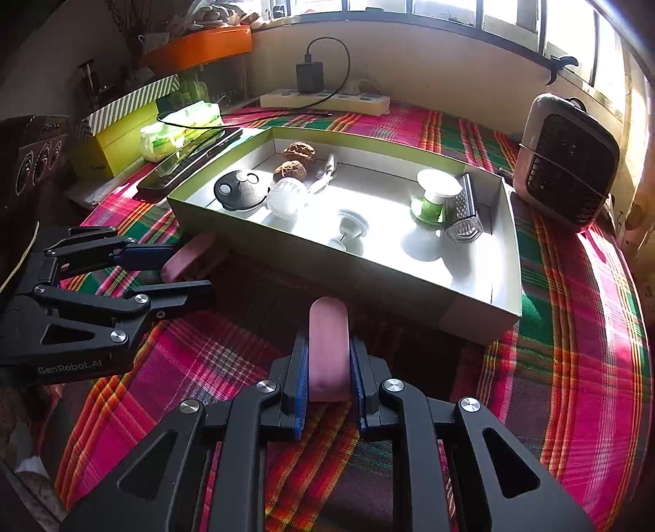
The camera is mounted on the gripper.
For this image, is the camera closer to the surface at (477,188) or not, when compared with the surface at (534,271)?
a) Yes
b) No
b
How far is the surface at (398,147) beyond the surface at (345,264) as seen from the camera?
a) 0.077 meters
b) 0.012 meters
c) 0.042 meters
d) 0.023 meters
a
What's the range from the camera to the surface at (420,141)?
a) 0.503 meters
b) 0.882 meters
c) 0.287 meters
c
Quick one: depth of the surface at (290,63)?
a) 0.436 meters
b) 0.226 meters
a
